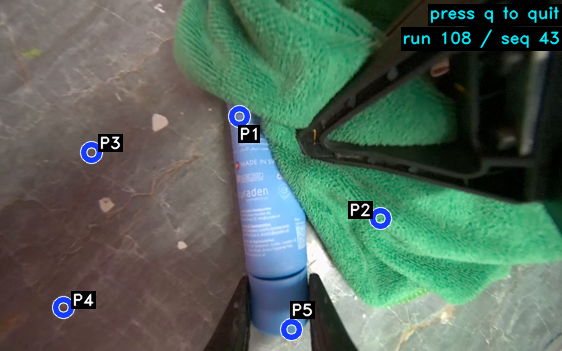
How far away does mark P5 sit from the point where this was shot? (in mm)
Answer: 80 mm
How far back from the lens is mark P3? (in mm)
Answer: 104 mm
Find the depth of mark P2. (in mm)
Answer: 92 mm
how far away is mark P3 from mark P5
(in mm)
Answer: 128 mm
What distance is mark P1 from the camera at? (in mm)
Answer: 89 mm
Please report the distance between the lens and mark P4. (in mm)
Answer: 100 mm
